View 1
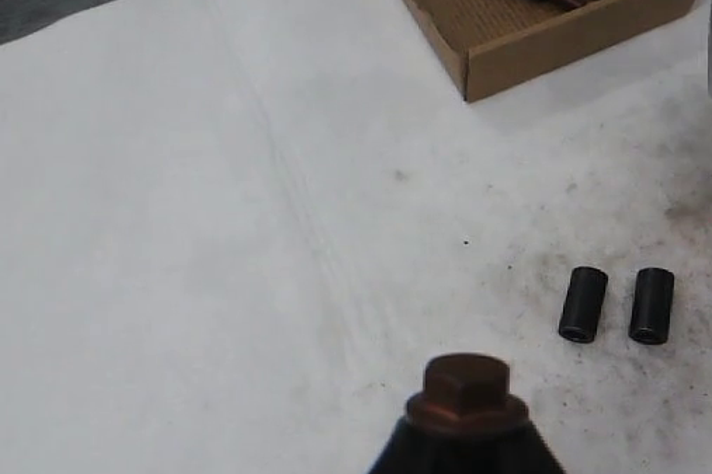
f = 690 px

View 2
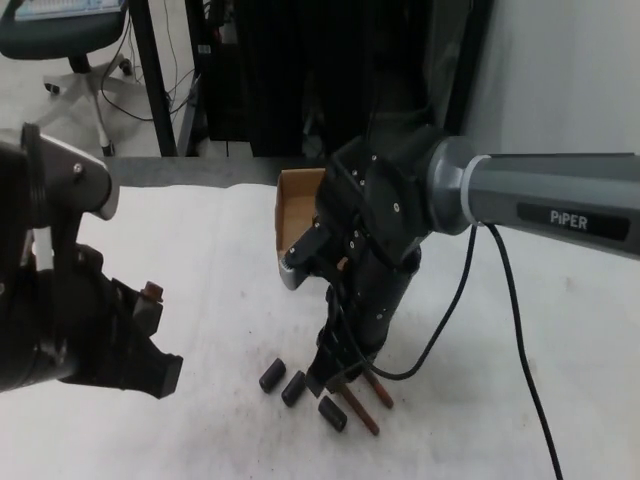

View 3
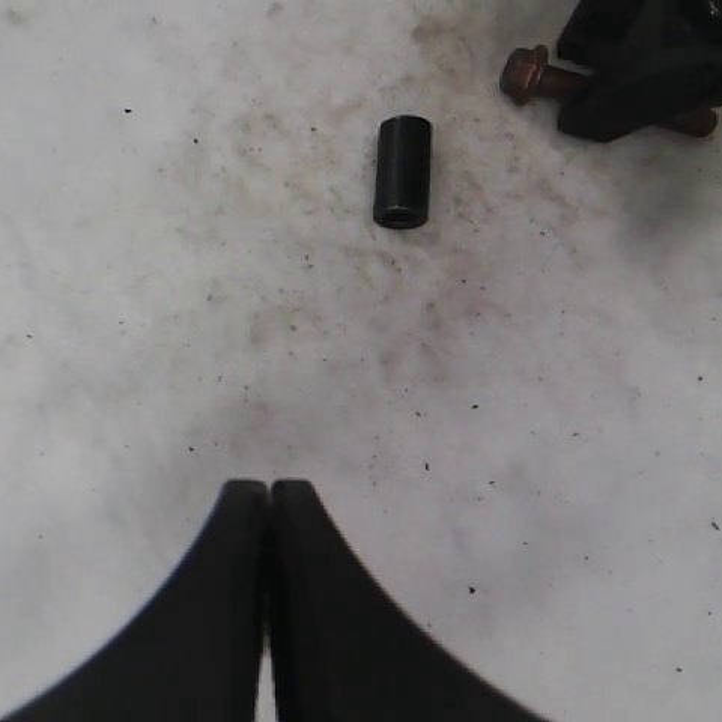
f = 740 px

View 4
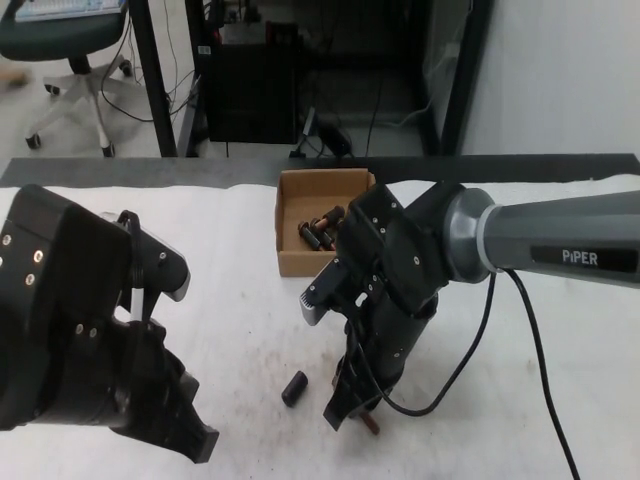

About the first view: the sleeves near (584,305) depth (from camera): 32.9 cm
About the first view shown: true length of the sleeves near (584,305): 3.6 cm
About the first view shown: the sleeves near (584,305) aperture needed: 1.6 cm
